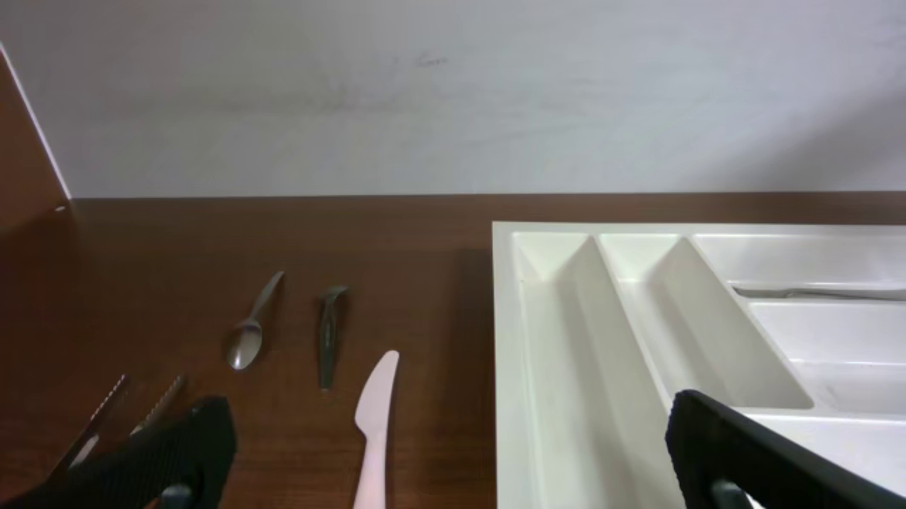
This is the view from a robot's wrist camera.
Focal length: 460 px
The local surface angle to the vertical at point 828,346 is 16°.
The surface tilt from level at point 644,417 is 87°.
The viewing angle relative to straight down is 59°.
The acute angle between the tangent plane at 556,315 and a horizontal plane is 1°.
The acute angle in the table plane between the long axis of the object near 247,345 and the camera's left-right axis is 83°.
